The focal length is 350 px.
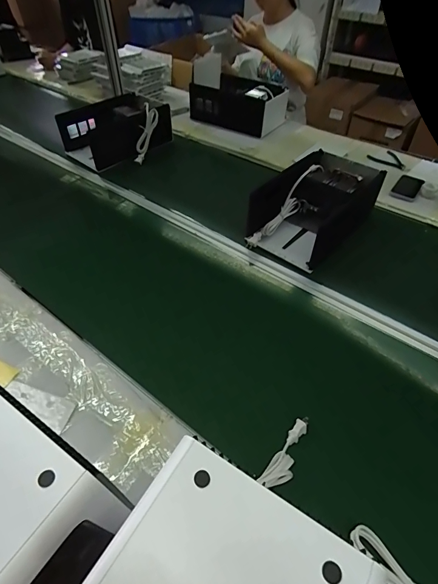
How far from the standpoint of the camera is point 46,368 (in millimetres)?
666

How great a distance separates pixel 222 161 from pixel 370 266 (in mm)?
717

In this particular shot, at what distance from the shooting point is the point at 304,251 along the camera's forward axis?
0.912 metres

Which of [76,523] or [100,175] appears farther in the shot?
[100,175]

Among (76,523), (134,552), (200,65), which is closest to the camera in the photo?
(134,552)

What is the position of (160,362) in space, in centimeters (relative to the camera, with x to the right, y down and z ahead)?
(-23.5, 28.2, 140.8)

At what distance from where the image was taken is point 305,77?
57.51 inches

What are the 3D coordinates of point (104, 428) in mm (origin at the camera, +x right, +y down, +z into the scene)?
(-193, 230, 588)

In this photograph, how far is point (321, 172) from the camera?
95.0 cm

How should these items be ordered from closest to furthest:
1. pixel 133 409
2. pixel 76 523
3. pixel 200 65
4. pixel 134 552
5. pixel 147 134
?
pixel 134 552, pixel 76 523, pixel 133 409, pixel 147 134, pixel 200 65

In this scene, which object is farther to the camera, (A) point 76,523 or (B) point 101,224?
(B) point 101,224

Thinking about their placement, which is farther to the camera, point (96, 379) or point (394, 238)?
point (394, 238)

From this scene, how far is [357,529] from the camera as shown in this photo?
47.5 cm

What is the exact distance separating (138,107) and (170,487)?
1.335 meters

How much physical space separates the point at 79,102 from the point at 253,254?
132.1cm

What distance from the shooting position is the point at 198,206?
5.003 ft

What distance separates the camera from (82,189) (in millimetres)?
1108

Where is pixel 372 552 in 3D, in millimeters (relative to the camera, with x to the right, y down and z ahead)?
(201, 342, 459)

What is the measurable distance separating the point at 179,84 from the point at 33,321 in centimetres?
166.4

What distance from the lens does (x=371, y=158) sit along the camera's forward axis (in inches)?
47.79

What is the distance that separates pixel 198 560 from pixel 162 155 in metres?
1.282

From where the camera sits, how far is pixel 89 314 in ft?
4.331

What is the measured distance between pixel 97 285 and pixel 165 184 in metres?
0.470
